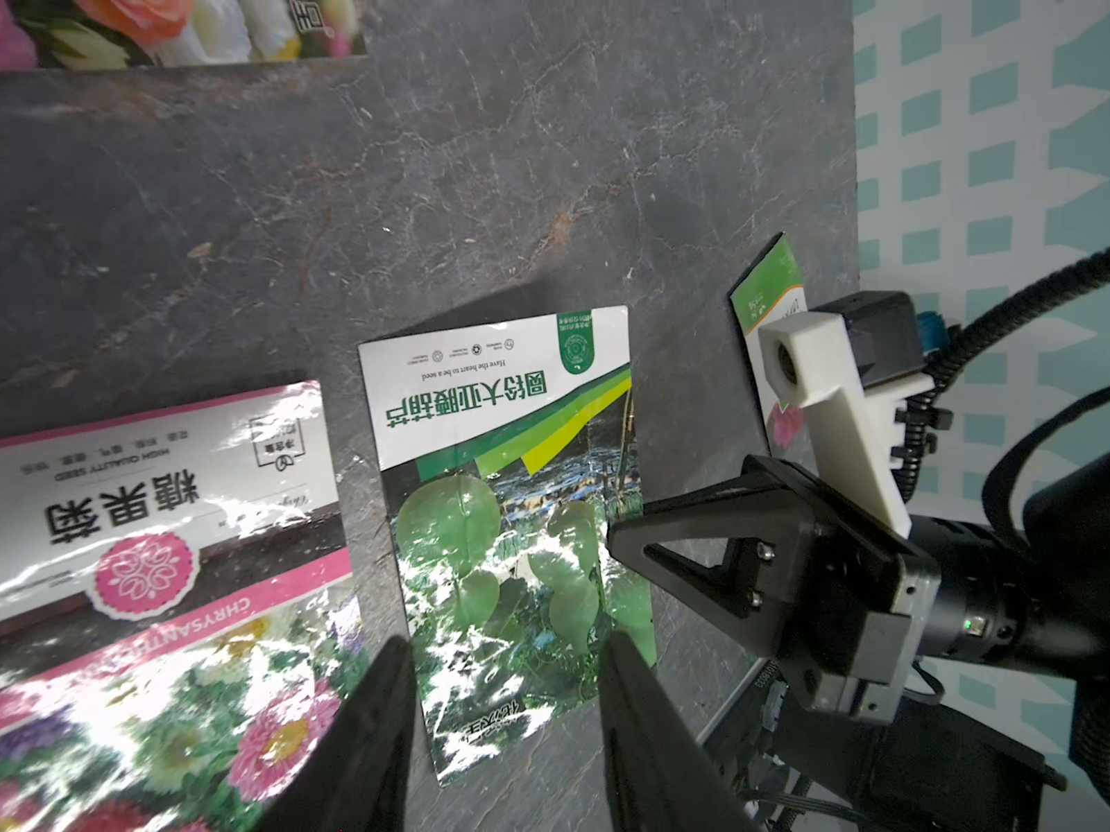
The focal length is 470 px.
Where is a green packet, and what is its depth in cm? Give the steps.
Pixel: (500, 405)
Opposite edges: (491, 324), (560, 713)
Size in the image = √((560 - 491)² + (713 - 324)²) = 395 px
Real size ≈ 17.9 cm
Depth = focal length · real size / size in the image = 470 · 17.9 / 395 = 21.3 cm
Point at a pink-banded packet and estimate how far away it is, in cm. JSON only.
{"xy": [103, 656], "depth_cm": 12.9}
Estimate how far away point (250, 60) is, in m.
0.14
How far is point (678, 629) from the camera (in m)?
0.31
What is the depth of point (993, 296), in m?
0.45
